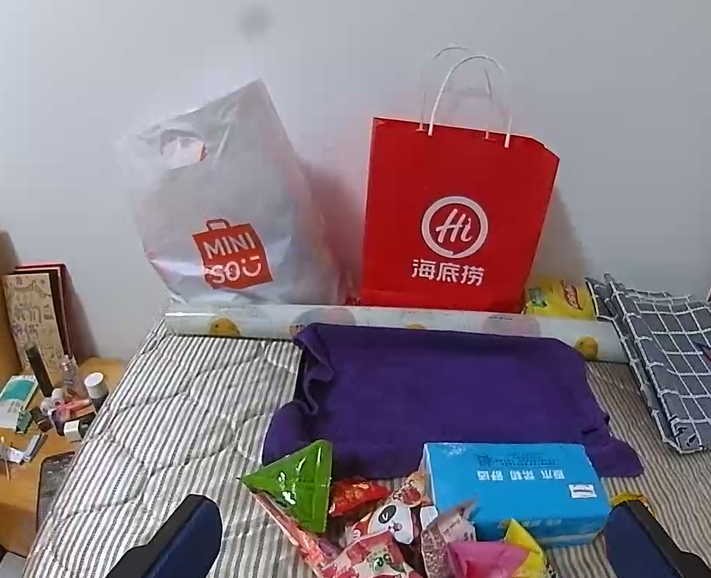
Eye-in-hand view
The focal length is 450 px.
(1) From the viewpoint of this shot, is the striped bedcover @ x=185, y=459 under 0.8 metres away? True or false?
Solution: True.
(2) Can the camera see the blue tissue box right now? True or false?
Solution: True.
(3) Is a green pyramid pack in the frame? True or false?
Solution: True.
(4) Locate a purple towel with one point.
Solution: x=443, y=385
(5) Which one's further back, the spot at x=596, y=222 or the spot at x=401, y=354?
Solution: spot at x=596, y=222
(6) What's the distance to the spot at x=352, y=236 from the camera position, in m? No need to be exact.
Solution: 0.71
